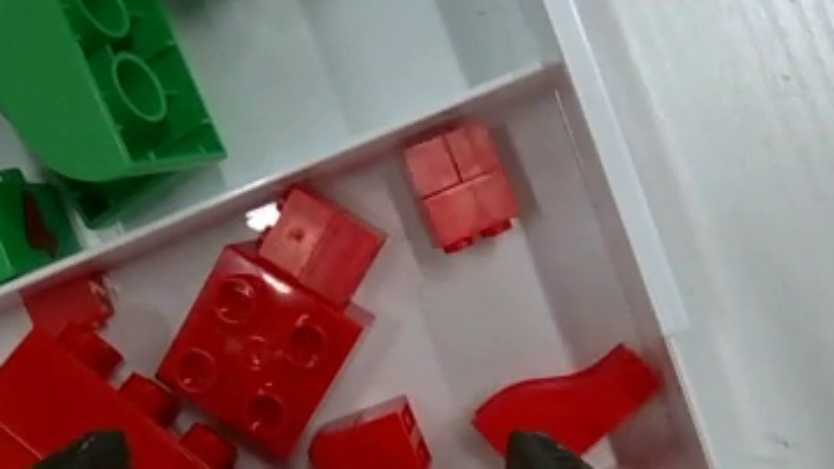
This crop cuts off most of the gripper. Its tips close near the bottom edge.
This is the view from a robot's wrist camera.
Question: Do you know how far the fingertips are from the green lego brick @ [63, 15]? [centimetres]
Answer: 8.1 cm.

